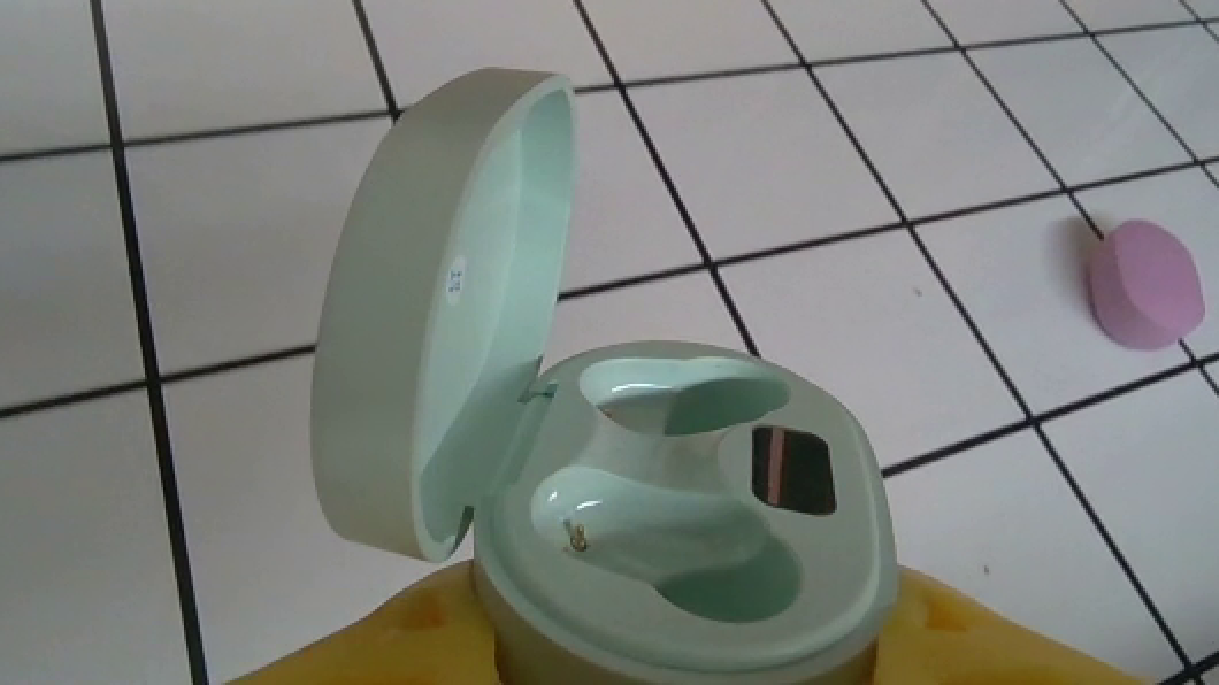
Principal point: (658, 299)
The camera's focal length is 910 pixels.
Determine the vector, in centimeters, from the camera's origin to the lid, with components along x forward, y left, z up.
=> (7.7, 1.8, 0.4)
